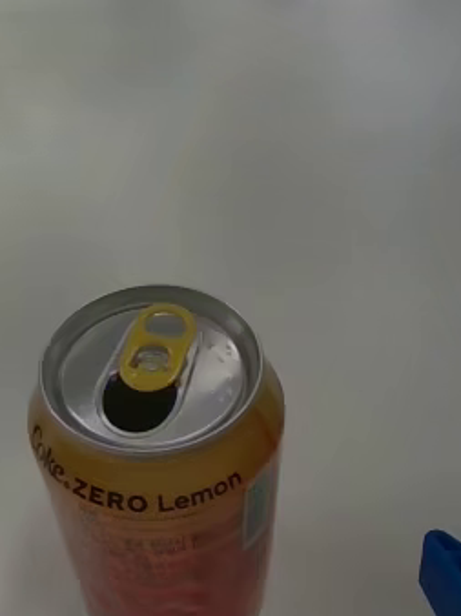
(1) What depth would a depth sensor at the camera report for the can at <153, 494>, in metres? Return JSON.
Solution: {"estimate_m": 0.160}
(2) Along the viewing direction, how far away is point <4, 544>, in metres? Return JSON.
Solution: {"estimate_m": 0.270}
(3) Could you work out the distance between point <409, 245> and the can at <153, 494>, in metres? Return JSON.
Solution: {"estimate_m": 0.281}
(4) how about point <42, 246>, is it farther than 0.19m from the camera
Return JSON.
Solution: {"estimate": true}
(5) Point <409, 245> closer than 0.6m to the lens? Return JSON.
Solution: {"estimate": true}
(6) Looking at this photo, what's the depth of point <168, 219>, in metres? Return JSON.
Solution: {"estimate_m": 0.423}
(7) how far between point <42, 246> and point <55, 19>
Use metres. Return JSON.
Solution: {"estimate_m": 0.325}
